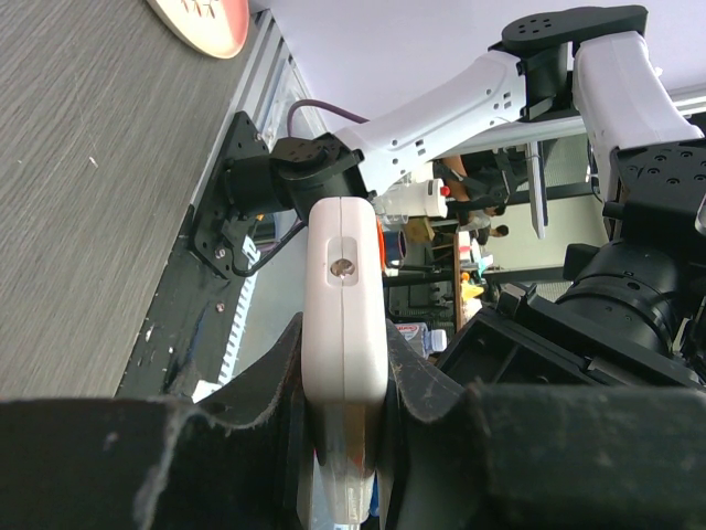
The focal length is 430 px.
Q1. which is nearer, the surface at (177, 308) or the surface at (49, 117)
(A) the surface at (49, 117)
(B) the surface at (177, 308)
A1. A

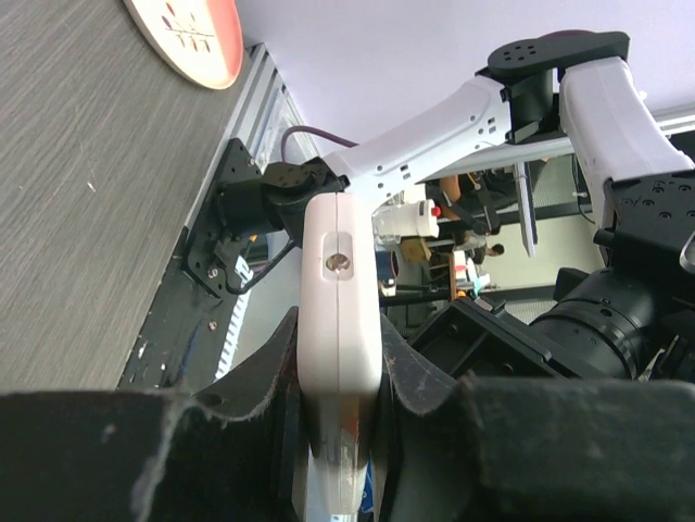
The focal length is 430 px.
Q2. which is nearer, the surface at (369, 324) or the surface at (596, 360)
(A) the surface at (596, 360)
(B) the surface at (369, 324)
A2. B

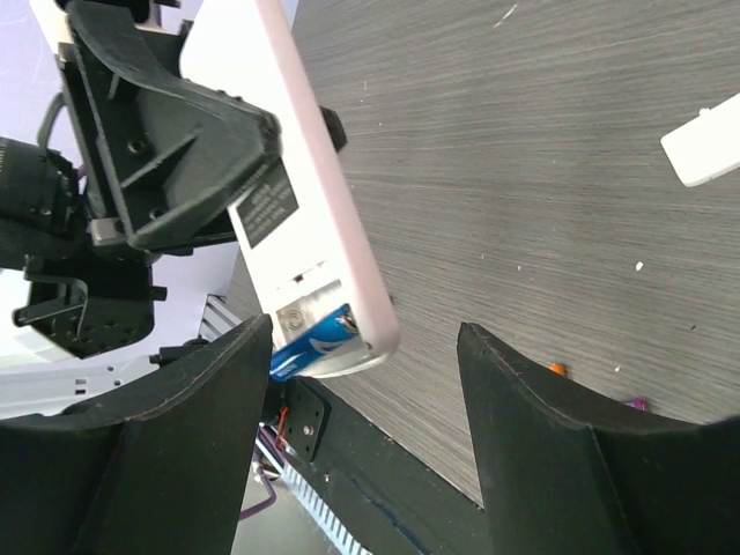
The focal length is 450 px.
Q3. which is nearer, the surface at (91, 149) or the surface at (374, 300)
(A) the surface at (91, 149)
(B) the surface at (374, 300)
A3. B

